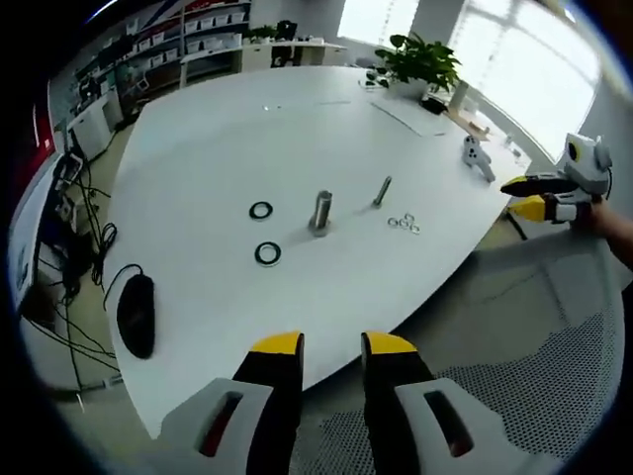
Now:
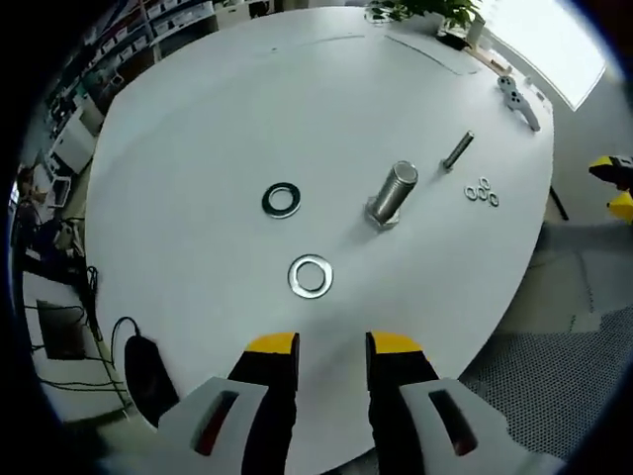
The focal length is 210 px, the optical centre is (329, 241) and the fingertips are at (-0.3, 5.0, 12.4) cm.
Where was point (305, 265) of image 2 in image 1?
[266, 248]
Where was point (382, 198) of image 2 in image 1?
[316, 215]
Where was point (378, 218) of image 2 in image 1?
[315, 228]
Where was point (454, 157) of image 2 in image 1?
[381, 196]
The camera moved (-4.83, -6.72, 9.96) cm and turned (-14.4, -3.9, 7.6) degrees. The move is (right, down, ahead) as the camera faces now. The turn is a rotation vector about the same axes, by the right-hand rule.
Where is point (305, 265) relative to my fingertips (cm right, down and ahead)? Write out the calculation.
Match in image 1: (266, 248)
Lens distortion: small
With the camera's turn undone = (266, 248) rotated by (14.4, 3.9, -7.6) degrees = (278, 202)
Parallax in y = 202 - 265 = -63 px
Pixels from centre = 202 - 241 = -39 px
Depth = (focal length × move down - pixels from centre × move ahead) / parallax = (210 × (-6.72) - (-39) × 9.96) / (-63) = (-1411.2 - (-388.44)) / (-63) = -1022.76 / (-63) = 16.2 cm
Right of the camera = (x - centre x) × depth / focal length = (305 - 329) × 16.2 / 210 = -1.9 cm
Down from the camera = (y - centre y) × depth / focal length = (265 - 241) × 16.2 / 210 = 1.9 cm
From the fingertips = (right, down, depth) - fingertips = (-1.9, 1.9, 16.2) - (-0.3, 5.0, 12.4) = (-1.6, -3.1, 3.8) cm
If I closed now, would that point be between the fingertips? no
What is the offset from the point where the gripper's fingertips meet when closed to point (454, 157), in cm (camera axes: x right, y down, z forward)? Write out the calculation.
Match in image 1: (381, 196)
Lens distortion: too large to triangulate
Estimated depth ≈ 18.2 cm
Right of the camera ≈ 13.3 cm
Down from the camera ≈ -8.9 cm
From the fingertips = (right, down, depth) - fingertips = (13.3, -8.9, 18.2) - (-0.3, 5.0, 12.4) = (13.6, -13.9, 5.8) cm
If I closed now, would that point be between the fingertips? no
